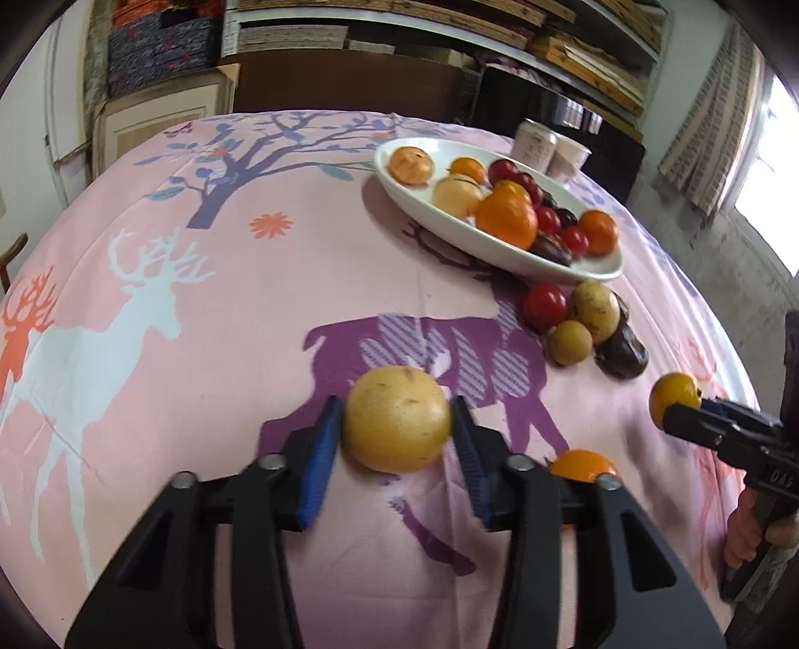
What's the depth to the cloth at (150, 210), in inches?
Maybe 7.6 in.

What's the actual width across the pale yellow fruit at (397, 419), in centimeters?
Around 3.9 cm across.

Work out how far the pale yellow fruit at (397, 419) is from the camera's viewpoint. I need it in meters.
Estimated at 0.102 m.

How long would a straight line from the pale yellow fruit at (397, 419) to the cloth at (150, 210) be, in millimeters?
It's about 272 mm.

